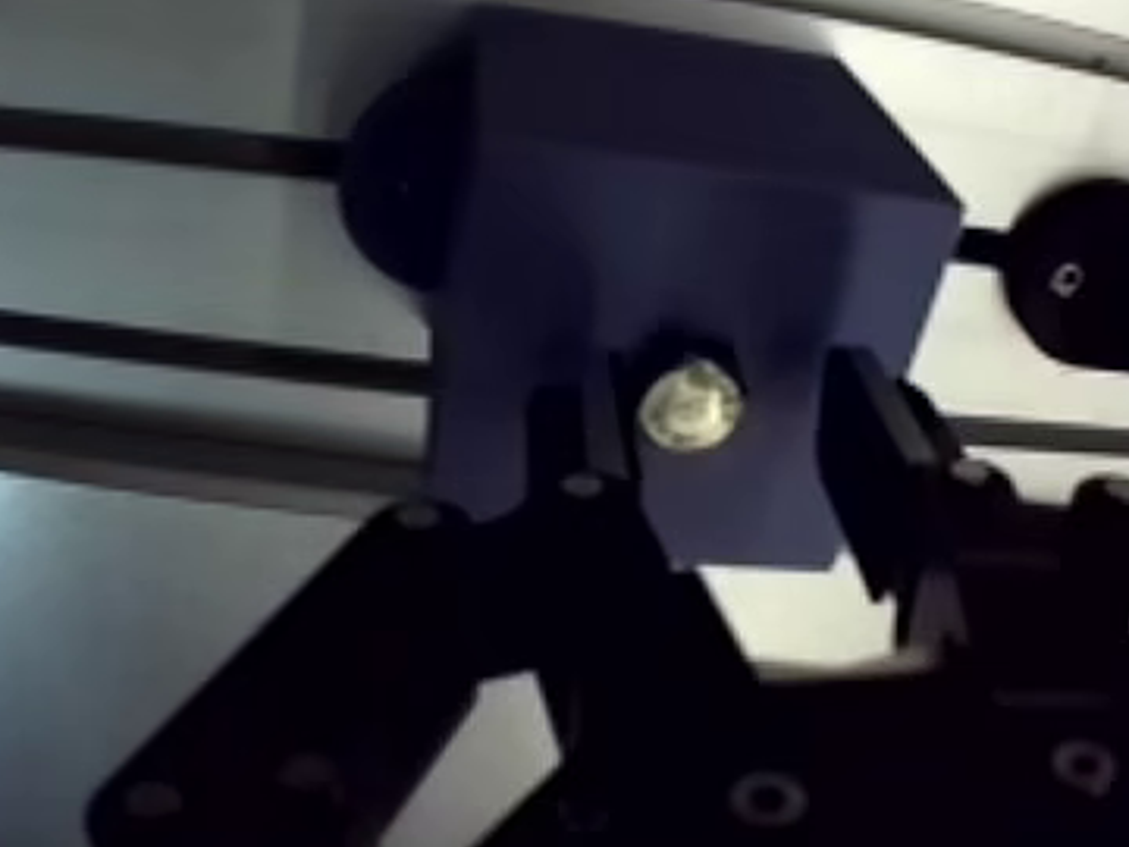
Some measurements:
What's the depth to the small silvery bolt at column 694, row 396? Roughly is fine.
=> approx. 0.18 metres
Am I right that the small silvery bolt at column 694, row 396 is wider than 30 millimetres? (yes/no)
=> no
